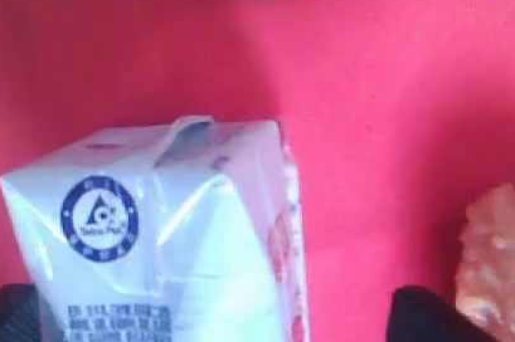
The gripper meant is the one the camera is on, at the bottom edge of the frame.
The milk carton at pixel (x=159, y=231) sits 4 inches from the camera.
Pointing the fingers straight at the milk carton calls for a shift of 0 inches left and 1 inch up.
